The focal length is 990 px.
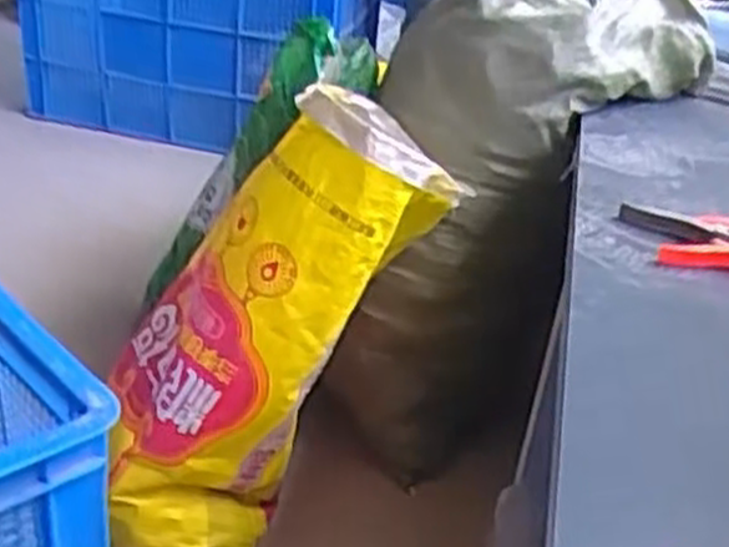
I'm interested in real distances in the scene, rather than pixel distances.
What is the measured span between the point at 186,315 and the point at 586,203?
1.510 feet

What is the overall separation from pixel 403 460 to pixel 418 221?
38.6 cm

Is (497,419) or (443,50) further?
(497,419)

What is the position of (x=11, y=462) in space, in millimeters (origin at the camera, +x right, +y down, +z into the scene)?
(-244, 131, 687)

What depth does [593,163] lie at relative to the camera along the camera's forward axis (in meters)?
1.058

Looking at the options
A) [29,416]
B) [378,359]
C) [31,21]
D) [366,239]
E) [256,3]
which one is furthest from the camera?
[31,21]

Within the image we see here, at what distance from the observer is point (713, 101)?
1.207 metres

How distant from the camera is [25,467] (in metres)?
0.705

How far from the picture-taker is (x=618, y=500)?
0.624 metres

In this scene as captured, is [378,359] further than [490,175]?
Yes

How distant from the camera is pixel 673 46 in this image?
1.195 metres

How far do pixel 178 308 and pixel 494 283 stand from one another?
409 millimetres

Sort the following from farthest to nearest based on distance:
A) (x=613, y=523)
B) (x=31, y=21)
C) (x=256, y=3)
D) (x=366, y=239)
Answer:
(x=31, y=21) > (x=256, y=3) > (x=366, y=239) > (x=613, y=523)

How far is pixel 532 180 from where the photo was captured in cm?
118.8

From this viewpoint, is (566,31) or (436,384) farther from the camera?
(436,384)

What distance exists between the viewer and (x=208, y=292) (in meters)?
1.076

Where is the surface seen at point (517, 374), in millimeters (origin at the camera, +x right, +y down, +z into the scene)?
(207, 136, 1330)

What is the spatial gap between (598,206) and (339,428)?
1.823 ft

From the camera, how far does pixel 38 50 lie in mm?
2125

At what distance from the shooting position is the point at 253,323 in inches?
40.84

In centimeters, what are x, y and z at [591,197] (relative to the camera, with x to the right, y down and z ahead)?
(22.8, -7.6, 99.4)

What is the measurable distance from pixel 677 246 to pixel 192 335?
507 millimetres

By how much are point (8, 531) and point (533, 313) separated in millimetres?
752
